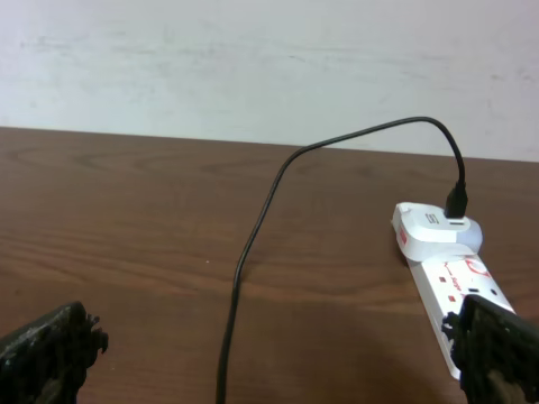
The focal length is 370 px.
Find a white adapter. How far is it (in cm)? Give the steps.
Pixel: (438, 240)
Edges: (420, 294), (485, 268)
Size in pixels = √((485 − 420)² + (294 − 268)²) = 70 px
True size ≈ 5.9 cm
Depth = focal length × true size / size in pixels = 370 × 5.9 / 70 = 31.2 cm
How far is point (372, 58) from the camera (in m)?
0.538
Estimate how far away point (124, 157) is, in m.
0.553
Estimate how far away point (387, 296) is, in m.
0.319
